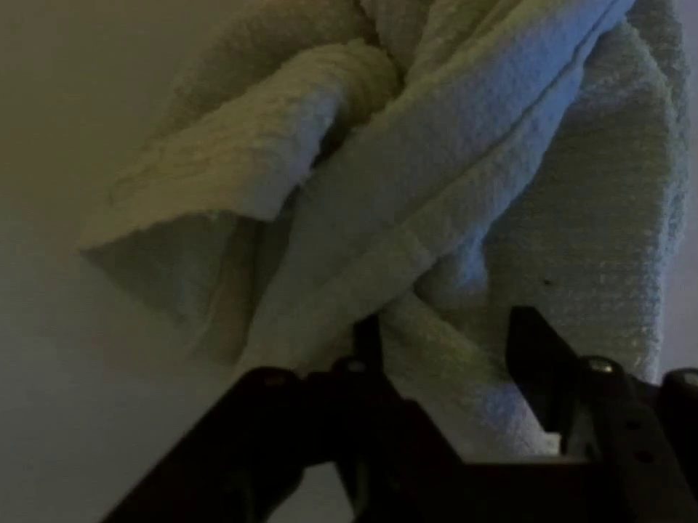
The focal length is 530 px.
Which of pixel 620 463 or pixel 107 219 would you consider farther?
pixel 107 219

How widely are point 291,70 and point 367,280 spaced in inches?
2.36

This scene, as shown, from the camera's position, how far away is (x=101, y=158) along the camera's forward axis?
0.17 meters

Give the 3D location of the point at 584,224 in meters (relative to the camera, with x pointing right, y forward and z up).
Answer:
(0.071, 0.162, 0.011)

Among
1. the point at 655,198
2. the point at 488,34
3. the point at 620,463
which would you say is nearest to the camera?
the point at 620,463

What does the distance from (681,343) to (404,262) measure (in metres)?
0.15

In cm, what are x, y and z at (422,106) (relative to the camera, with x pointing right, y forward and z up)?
(1.8, 13.2, 3.8)

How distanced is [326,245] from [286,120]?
35mm

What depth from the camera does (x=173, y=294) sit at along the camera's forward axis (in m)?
0.17

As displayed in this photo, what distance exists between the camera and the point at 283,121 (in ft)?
0.43

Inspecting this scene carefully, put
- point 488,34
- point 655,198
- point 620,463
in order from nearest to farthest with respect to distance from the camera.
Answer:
point 620,463 → point 488,34 → point 655,198

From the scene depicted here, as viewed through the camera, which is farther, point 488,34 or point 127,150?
point 127,150

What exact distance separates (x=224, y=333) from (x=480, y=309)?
84 millimetres

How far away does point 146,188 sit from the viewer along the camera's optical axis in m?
0.15

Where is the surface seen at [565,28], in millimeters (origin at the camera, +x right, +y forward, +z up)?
(54, 133, 58)

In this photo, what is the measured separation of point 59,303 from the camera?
0.552 ft

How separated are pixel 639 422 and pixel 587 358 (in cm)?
3.3

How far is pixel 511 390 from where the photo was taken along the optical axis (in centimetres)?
16.3

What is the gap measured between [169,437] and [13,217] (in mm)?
86

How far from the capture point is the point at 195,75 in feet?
0.50

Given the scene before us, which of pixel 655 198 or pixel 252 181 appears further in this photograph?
pixel 655 198

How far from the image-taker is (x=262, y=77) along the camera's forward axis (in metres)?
0.15

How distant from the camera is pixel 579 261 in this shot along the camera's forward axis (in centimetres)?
16.4
